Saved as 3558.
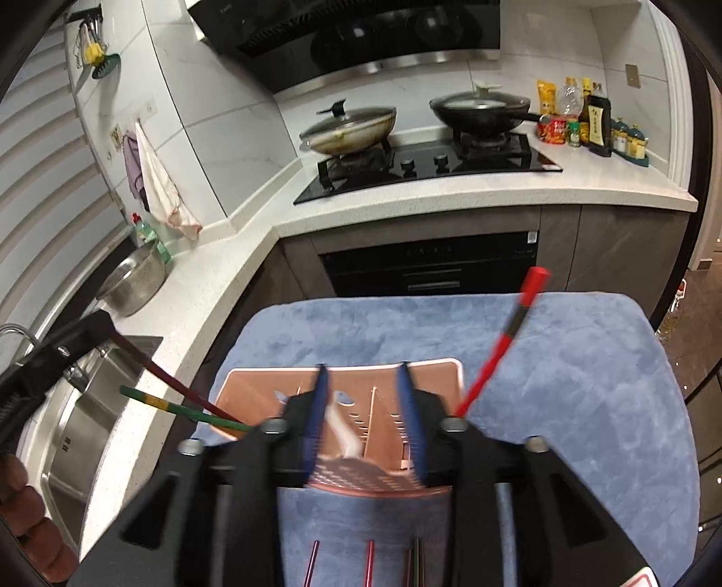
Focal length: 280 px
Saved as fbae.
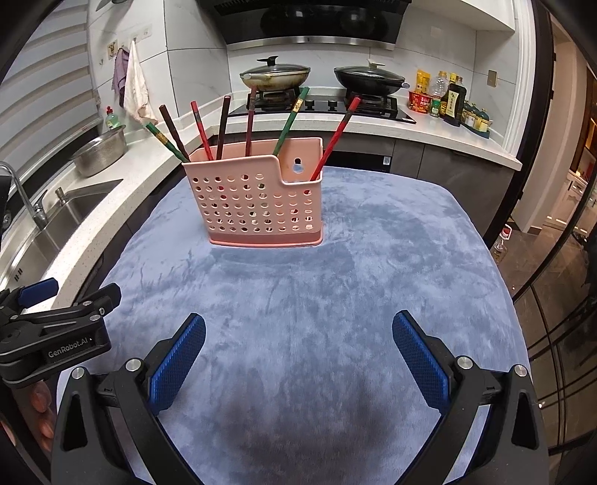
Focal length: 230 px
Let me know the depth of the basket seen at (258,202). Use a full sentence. The depth at the basket seen at (258,202) is 295 mm.
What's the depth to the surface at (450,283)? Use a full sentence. The camera sees the surface at (450,283) at a depth of 273 mm.
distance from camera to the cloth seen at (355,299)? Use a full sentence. In camera coordinates, the cloth seen at (355,299) has a depth of 273 mm.
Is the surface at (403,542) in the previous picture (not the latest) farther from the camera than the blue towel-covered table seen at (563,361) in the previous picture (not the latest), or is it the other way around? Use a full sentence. Comparing the surface at (403,542) in the previous picture (not the latest) with the blue towel-covered table seen at (563,361) in the previous picture (not the latest), the object at greater depth is the blue towel-covered table seen at (563,361) in the previous picture (not the latest).
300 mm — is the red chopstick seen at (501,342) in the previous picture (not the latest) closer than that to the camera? Yes.
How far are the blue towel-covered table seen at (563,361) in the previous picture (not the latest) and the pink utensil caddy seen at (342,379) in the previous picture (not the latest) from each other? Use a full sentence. Measured in 3D, the distance from the blue towel-covered table seen at (563,361) in the previous picture (not the latest) to the pink utensil caddy seen at (342,379) in the previous picture (not the latest) is 267 mm.
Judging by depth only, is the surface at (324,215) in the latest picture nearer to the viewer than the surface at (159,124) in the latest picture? Yes.
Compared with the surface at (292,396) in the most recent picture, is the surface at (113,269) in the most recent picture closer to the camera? No.
